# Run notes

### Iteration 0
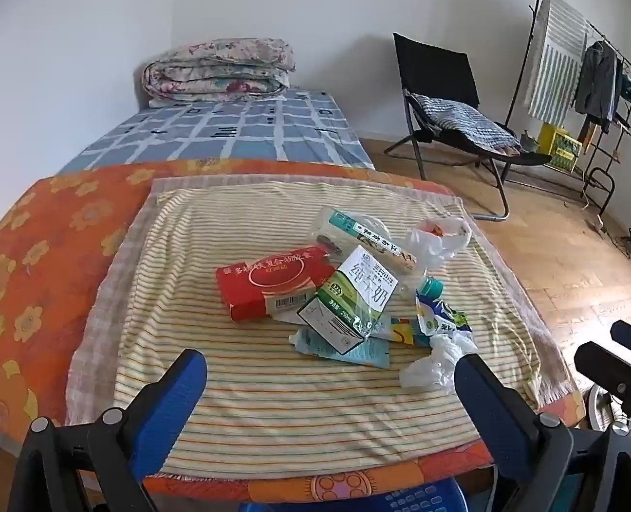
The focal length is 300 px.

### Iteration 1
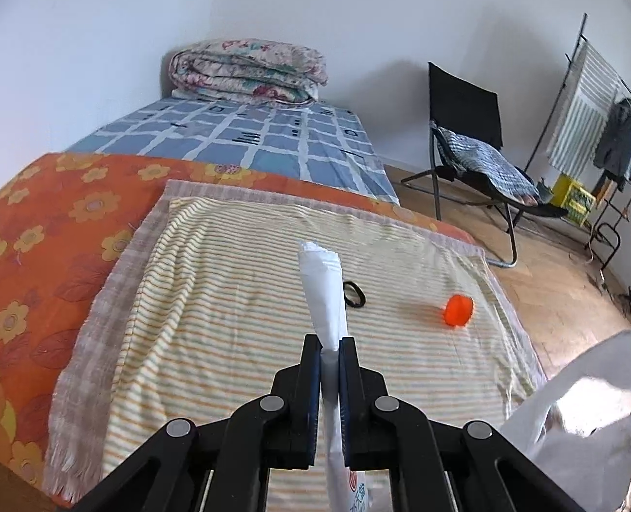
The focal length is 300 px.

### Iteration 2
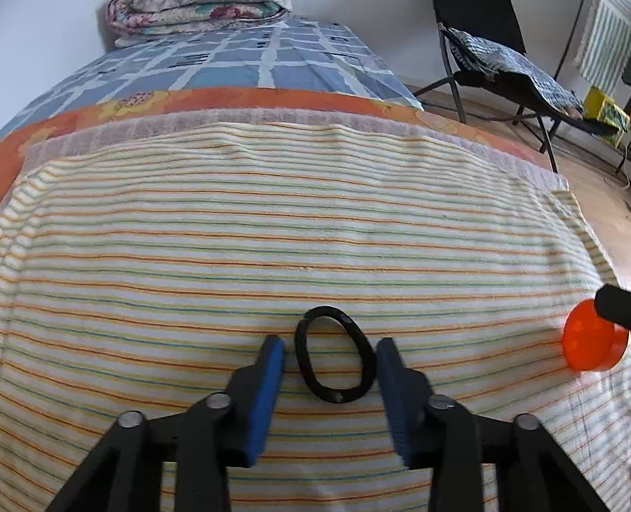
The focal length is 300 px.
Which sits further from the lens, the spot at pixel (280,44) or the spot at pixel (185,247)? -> the spot at pixel (280,44)
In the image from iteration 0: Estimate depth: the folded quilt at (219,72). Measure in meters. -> approx. 1.159 meters
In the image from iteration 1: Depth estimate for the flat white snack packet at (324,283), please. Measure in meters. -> approx. 0.115 meters
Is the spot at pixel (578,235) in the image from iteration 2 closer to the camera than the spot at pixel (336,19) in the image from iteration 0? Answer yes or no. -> yes
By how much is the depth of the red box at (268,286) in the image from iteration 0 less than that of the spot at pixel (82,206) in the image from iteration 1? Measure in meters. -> 0.088 meters
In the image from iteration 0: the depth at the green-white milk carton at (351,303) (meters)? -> approx. 0.274 meters
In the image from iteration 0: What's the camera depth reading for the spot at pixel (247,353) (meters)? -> approx. 0.289 meters
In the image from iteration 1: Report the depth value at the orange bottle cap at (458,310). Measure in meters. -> approx. 0.377 meters
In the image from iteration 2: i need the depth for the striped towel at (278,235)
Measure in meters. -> approx. 0.160 meters
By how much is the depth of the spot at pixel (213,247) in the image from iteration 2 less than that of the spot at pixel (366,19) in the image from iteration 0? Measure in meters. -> 1.222 meters
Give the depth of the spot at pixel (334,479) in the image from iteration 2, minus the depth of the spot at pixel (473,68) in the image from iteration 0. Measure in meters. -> -1.427 meters
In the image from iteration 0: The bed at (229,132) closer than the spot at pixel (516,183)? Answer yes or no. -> yes
